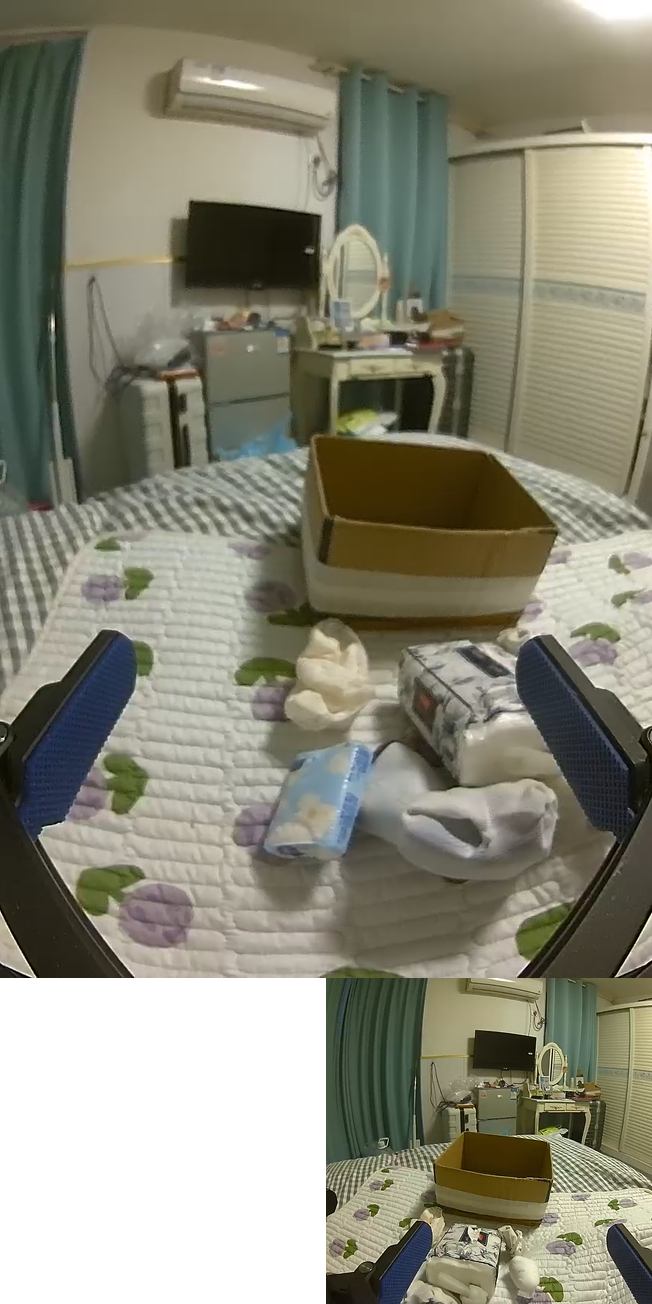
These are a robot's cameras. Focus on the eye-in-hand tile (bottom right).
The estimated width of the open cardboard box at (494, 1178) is twenty-one centimetres.
